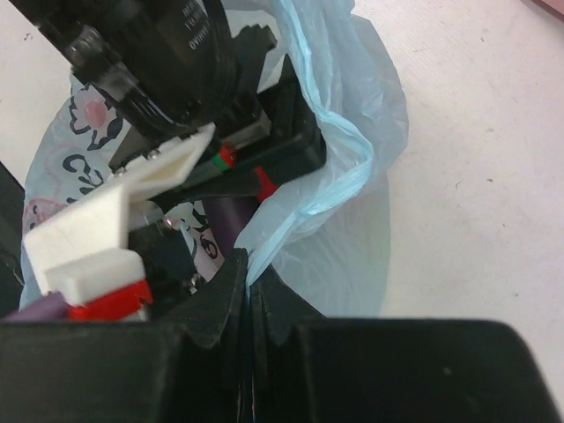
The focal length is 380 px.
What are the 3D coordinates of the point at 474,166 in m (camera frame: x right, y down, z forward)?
(0.177, -0.041, 0.364)

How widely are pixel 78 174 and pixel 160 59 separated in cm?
27.4

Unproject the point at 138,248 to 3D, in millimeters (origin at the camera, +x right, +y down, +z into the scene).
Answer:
(-42, 11, 110)

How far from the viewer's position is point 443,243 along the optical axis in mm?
363

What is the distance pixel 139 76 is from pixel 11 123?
1.082 ft

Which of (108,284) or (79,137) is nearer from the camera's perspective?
(108,284)

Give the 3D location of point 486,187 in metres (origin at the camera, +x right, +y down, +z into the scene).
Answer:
(0.187, -0.022, 0.364)

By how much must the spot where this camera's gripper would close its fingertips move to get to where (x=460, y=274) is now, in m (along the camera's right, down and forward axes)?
(0.177, 0.040, 0.213)

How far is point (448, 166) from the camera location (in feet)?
1.197

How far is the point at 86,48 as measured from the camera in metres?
0.130

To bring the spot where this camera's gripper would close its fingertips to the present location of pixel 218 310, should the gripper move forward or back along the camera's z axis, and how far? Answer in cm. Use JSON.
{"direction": "back", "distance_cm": 6.5}

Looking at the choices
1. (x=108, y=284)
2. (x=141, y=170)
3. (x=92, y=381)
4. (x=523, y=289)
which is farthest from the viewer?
(x=523, y=289)

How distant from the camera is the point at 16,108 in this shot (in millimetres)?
374

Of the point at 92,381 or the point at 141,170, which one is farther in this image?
the point at 141,170

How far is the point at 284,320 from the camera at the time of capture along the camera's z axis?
0.258ft

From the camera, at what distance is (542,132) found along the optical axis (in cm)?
36.4

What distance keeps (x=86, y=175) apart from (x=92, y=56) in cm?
26.2

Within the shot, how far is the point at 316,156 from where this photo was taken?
14.3 centimetres

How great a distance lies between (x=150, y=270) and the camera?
4.32 inches

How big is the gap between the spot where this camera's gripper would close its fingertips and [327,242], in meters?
0.223

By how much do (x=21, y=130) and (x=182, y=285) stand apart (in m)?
0.363

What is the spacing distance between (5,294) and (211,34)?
371mm

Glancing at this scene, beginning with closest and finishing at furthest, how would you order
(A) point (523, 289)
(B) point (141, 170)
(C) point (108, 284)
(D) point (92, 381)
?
(D) point (92, 381), (C) point (108, 284), (B) point (141, 170), (A) point (523, 289)

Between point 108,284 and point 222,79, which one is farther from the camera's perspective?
point 222,79

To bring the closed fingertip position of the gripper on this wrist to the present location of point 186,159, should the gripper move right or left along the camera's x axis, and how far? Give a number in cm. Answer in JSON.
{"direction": "left", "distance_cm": 2.1}

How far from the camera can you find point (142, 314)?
103 millimetres
